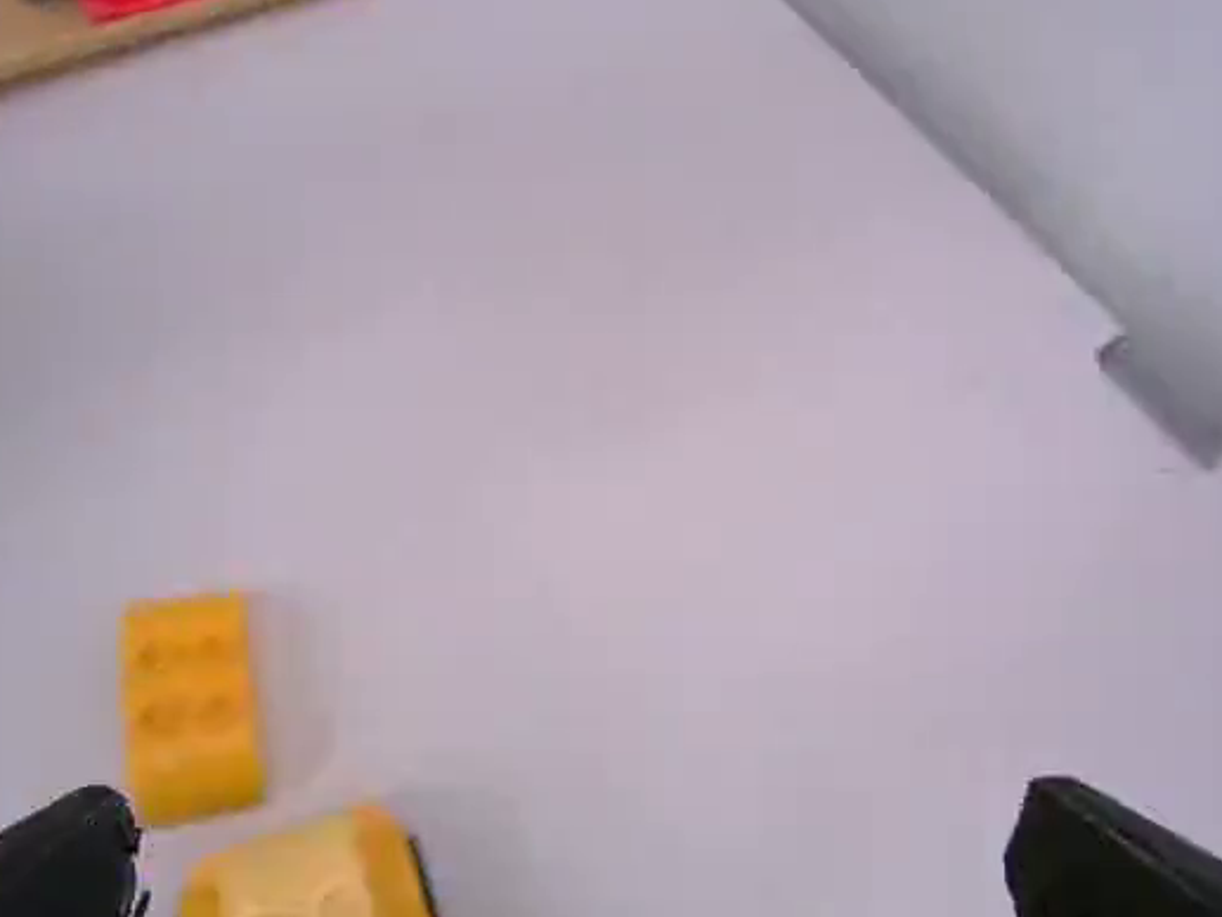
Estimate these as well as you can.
Question: I'd like to know the width of the small yellow block. [m] Round it.
Answer: Around 0.03 metres, I'd say.

Question: Give me the longest visible dimension of the small yellow block. [m] Round it.
Answer: close to 0.06 metres

